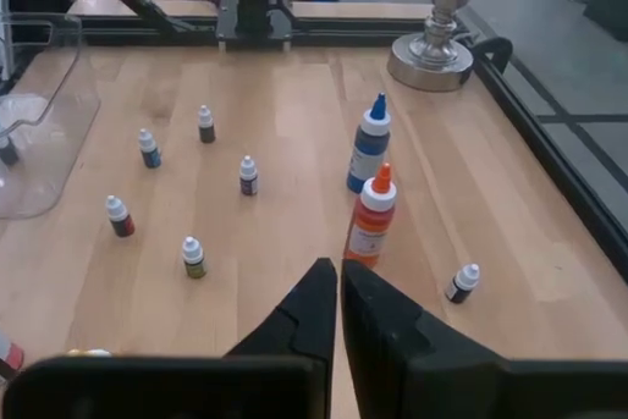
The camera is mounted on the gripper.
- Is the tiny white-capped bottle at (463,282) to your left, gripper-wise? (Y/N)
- N
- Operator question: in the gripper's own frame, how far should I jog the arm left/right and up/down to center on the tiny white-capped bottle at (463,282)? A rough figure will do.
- right: 13 centimetres, down: 12 centimetres
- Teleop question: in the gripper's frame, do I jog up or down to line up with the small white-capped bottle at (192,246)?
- down
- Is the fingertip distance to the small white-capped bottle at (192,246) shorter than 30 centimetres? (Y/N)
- Y
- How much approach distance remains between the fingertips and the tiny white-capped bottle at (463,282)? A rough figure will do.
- 21 centimetres
